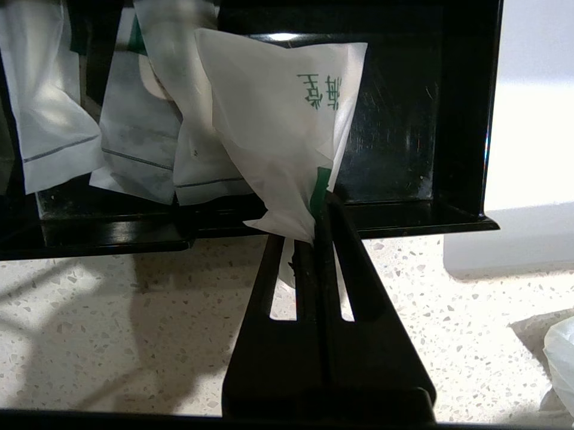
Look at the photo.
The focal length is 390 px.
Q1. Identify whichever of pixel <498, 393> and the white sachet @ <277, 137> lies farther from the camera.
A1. Pixel <498, 393>, by depth.

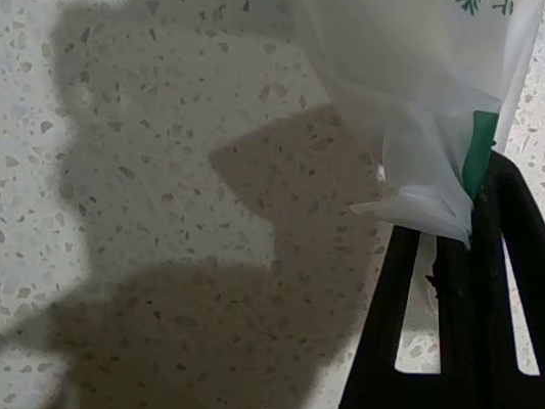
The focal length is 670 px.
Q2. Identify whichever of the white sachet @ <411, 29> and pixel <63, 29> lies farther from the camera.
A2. Pixel <63, 29>, by depth.

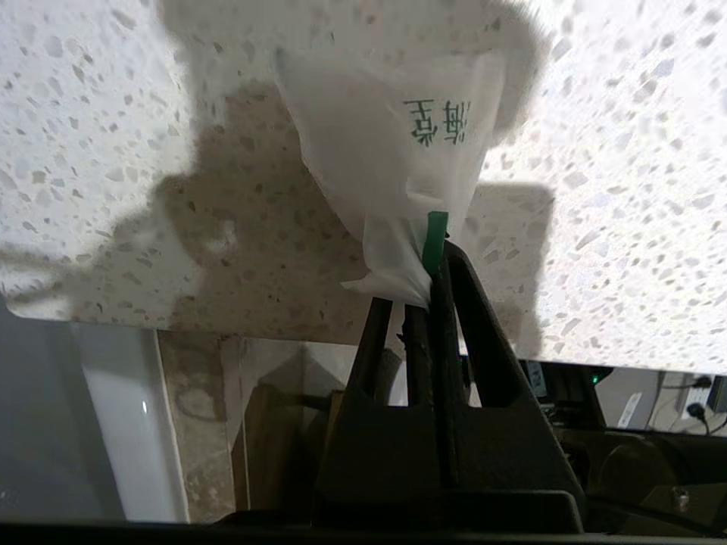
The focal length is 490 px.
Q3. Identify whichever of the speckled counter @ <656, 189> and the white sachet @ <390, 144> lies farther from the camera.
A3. The speckled counter, by depth.

